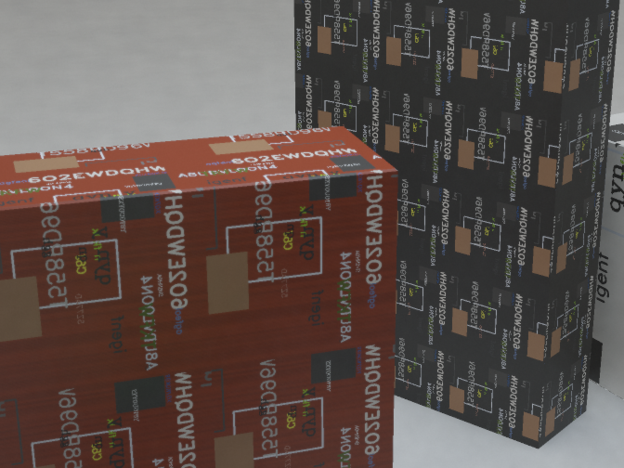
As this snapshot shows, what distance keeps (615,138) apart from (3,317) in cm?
41.0

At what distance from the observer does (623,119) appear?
733 millimetres

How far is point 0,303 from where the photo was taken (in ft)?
1.343

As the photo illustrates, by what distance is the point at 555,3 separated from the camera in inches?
22.89

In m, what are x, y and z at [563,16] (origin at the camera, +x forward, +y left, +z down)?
(0.581, -0.125, -0.108)

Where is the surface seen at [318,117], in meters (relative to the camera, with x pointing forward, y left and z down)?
(0.706, -0.004, -0.070)

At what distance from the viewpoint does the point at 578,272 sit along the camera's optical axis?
655 mm

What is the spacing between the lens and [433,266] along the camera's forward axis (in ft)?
2.228

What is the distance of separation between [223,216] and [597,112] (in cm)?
28.3

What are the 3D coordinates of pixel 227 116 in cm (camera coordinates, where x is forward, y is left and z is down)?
(136.5, 9.8, -13.6)

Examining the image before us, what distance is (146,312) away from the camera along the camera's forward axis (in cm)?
42.6

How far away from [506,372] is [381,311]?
23.2 cm

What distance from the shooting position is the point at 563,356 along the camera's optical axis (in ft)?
2.175

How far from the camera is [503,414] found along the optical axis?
0.675m

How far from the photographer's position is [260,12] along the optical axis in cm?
201.5
